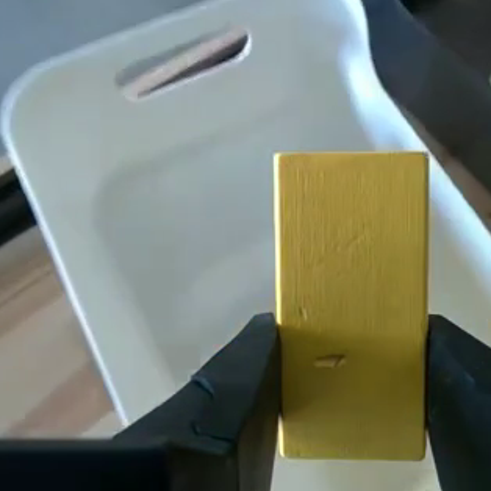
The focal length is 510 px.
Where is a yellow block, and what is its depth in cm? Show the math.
Location: (351, 194)
Edge pixels: (351, 154), (351, 458)
Size in the image = 458 - 154 = 304 px
Real size ~ 5.8 cm
Depth = focal length * real size / size in the image = 510 * 5.8 / 304 = 9.7 cm
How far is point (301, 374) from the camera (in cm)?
9.7
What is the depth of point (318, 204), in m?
0.096
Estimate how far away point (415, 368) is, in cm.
9.5
